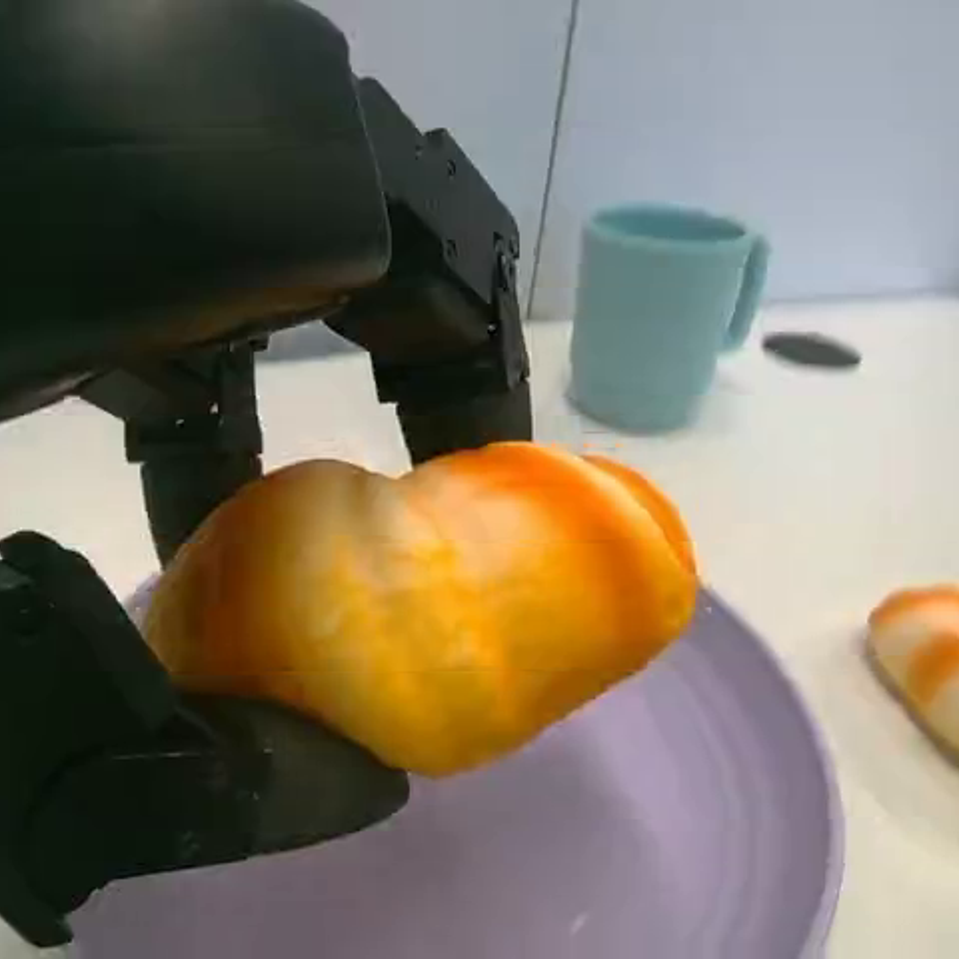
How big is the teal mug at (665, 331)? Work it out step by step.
Physical size ≈ 10.3 cm
Opposite edges: (655, 432), (678, 208)
Apparent size = √((678 − 655)² + (432 − 208)²) = 225 px
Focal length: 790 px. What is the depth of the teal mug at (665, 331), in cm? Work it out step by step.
Depth = focal length × physical size ÷ apparent size = 790 × 10.3 ÷ 225 = 36.2 cm
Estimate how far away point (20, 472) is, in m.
0.341
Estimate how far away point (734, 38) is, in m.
0.389
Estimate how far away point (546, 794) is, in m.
0.209
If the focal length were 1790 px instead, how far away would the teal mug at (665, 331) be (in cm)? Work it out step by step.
Depth = focal length × physical size ÷ apparent size = 1790 × 10.3 ÷ 225 = 81.9 cm
